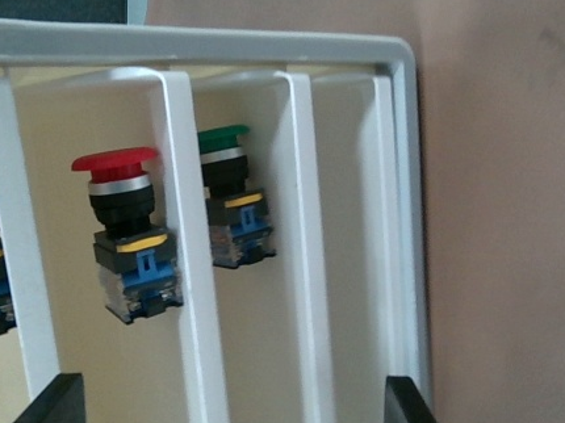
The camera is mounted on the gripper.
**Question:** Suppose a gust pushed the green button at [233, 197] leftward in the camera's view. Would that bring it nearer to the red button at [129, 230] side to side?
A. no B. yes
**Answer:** B. yes

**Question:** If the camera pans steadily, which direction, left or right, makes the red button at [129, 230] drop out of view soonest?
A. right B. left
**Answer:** A. right

